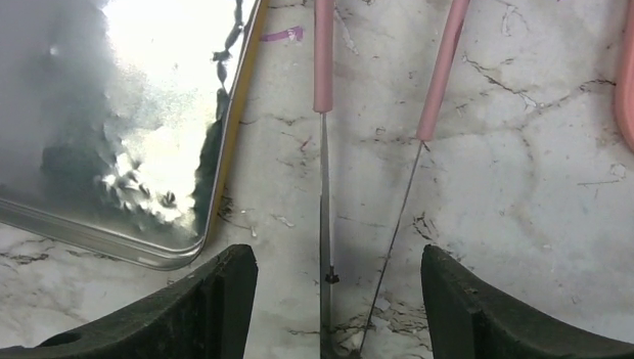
(1) depth of the point at (307,225)
Solution: 0.201 m
(2) Give an estimate of the distance between the silver lid at (70,85) and the point at (209,94).
Solution: 0.063 m
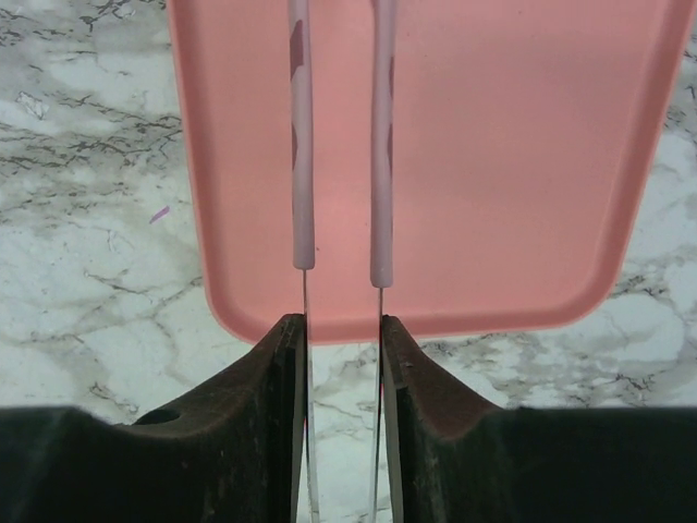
(3) depth of the tray at (517,165)
Solution: 0.233 m
(4) Give an estimate of the distance between the tray at (517,165) and the point at (233,384).
Solution: 0.192 m
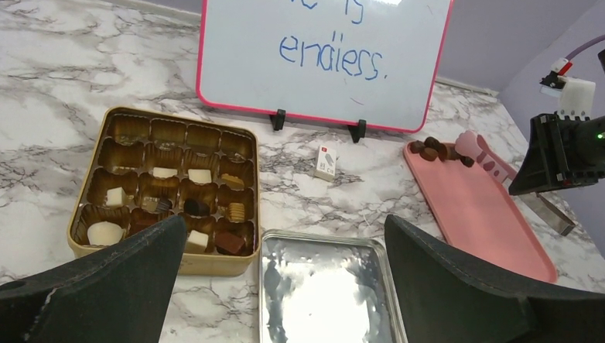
(5) depth of the gold tin at (242,265)
Solution: 0.360 m
(6) Give an estimate of the distance between the point at (389,252) and the gold tin at (242,265).
Solution: 0.250 m
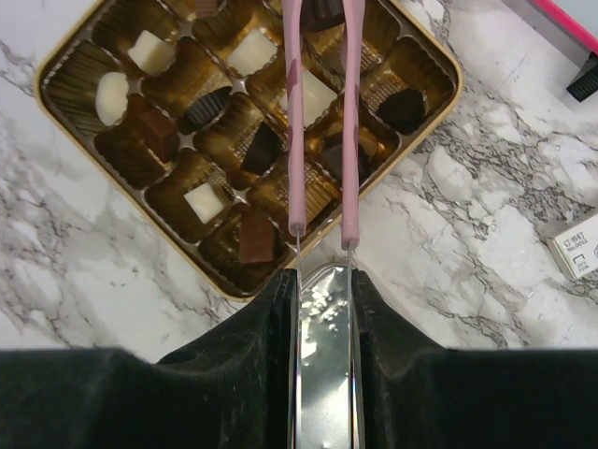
(7) depth of the point at (540,88)
Solution: 0.249 m
(8) Give an estimate of the distance between the point at (540,88) and the point at (206,269).
Solution: 0.239 m
